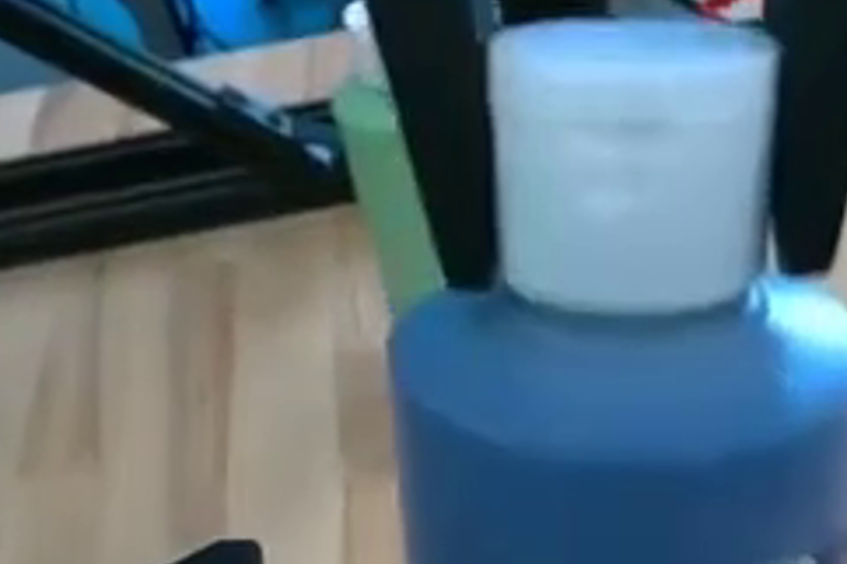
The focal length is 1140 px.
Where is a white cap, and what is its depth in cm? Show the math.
Pixel: (628, 99)
Edge pixels: (498, 166), (764, 166)
Apparent span = 764 − 498 = 266 px
Actual span ≈ 2.3 cm
Depth = focal length × actual span ÷ apparent span = 1140 × 2.3 ÷ 266 = 9.9 cm
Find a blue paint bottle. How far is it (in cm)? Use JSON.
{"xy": [628, 394], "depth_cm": 9.8}
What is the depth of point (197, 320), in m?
0.52
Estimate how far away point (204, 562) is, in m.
0.10
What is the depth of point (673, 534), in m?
0.10
